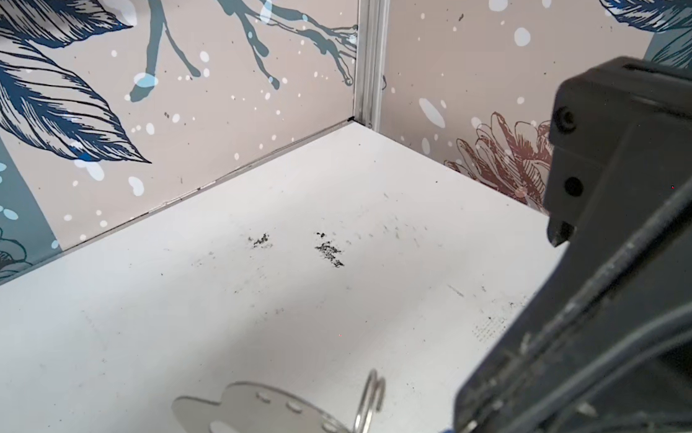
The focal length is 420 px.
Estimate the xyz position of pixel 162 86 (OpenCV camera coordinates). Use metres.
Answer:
(-0.245, -0.161, 0.565)

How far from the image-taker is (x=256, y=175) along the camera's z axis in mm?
663

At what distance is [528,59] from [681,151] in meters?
0.587

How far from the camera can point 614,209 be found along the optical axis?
8.7cm

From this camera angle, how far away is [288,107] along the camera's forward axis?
0.732 m

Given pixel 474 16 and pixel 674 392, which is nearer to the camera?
pixel 674 392

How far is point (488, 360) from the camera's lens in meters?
0.080

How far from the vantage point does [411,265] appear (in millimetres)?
524

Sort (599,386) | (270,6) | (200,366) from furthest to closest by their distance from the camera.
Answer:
(270,6), (200,366), (599,386)

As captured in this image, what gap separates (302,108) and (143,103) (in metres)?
0.281

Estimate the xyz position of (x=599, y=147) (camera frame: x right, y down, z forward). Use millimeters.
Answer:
(70, -18, 117)

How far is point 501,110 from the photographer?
0.668m

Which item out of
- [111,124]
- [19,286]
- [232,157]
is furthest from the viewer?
[232,157]

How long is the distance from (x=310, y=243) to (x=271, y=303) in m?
0.105

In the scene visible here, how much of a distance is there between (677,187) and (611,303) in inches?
1.10

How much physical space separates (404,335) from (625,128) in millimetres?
360

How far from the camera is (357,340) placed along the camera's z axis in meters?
0.432

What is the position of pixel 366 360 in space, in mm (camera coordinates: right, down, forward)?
(21, 135, 415)

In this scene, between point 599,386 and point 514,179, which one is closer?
point 599,386

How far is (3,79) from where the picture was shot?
44.0cm

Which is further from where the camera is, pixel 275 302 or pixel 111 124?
pixel 111 124

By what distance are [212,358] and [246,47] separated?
0.429 meters

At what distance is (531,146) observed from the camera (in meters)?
0.657
